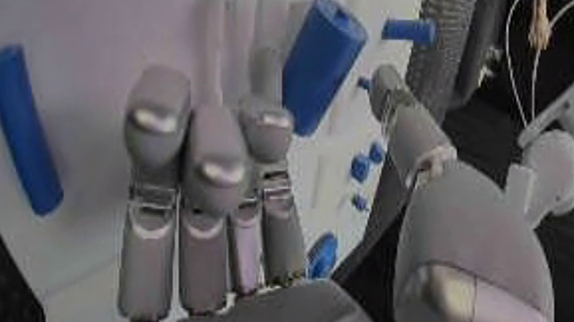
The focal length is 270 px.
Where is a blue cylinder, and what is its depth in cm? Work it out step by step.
Position in the image: (324, 62)
Opposite edges: (288, 54), (342, 80)
Size in pixels = √((342 - 288)² + (80 - 54)²) = 60 px
Actual size ≈ 3.3 cm
Distance from the camera = focal length × actual size / size in pixels = 270 × 3.3 / 60 = 14.8 cm
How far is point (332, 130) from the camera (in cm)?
23.5
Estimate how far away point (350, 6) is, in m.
0.195
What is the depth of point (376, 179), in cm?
39.3
